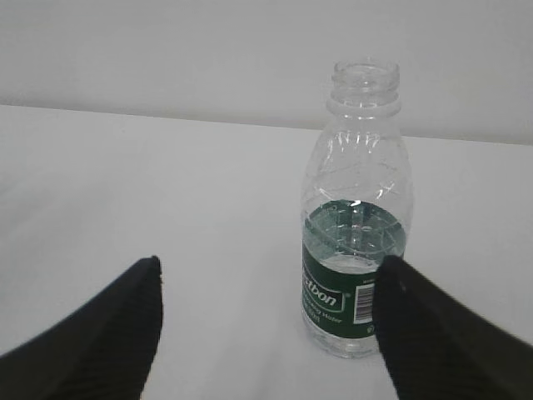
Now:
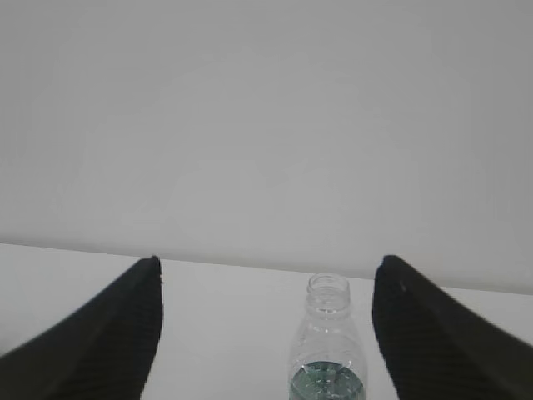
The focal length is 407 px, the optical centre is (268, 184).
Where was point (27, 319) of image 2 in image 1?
[16, 176]
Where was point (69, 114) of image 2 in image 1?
out of view
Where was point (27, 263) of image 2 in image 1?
[19, 123]
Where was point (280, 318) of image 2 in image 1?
[297, 179]
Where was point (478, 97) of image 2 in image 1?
out of view
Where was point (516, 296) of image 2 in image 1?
out of view
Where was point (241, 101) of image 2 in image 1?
out of view
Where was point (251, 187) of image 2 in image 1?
[266, 24]
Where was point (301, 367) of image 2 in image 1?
[319, 208]
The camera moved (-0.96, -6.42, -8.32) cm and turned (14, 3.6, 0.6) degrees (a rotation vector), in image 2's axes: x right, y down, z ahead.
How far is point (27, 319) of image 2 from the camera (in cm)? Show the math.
Same point in image 1: (16, 176)
Lens distortion: small
With the camera's turn undone = (16, 176) rotated by (-14, -3.6, -0.6) degrees = (-28, 282)
Parallax in x = -28 - 27 = -55 px
Pixels from centre = -28 - 268 = -296 px
Depth = (focal length * move right - pixels from centre * move ahead) / parallax = (407 * (-0.96) - (-296) * (-8.32)) / (-55) = (-390.72 - 2462.72) / (-55) = -2853.44 / (-55) = 51.9 cm
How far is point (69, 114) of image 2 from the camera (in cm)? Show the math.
Same point in image 1: out of view, so can't triangulate
Depth ≈ 56.1 cm
